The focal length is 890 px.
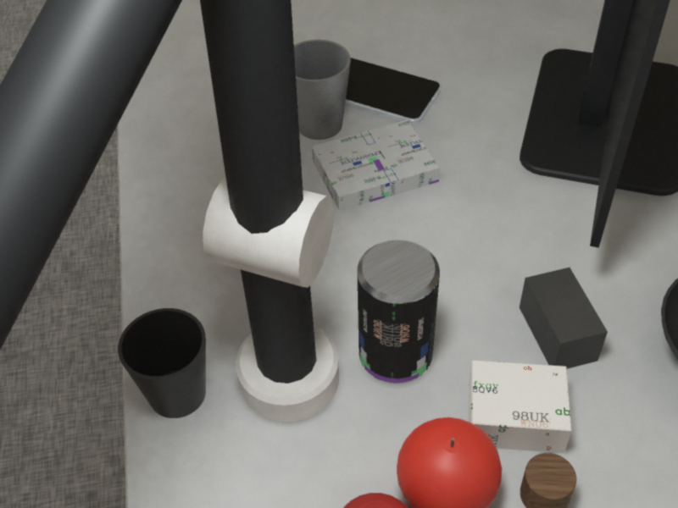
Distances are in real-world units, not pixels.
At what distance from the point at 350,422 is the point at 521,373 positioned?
0.149 m

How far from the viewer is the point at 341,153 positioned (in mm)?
944

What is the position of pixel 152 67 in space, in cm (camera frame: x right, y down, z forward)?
(-22.9, -22.9, 108.9)

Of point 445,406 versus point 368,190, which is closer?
point 445,406

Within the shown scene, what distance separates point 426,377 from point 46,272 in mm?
1140

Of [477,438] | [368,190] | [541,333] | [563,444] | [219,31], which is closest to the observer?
[219,31]

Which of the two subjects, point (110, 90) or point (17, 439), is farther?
point (17, 439)

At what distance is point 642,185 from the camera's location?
3.007ft

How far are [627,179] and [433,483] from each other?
436 mm

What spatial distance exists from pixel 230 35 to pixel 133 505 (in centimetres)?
40.3

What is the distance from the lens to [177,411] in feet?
2.469

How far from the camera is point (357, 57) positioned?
1.089 meters

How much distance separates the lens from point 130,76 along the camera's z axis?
0.390m

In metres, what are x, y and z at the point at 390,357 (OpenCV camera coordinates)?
(0.043, 0.087, 0.746)

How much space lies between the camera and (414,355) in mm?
747

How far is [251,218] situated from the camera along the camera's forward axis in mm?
594

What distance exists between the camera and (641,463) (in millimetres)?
722
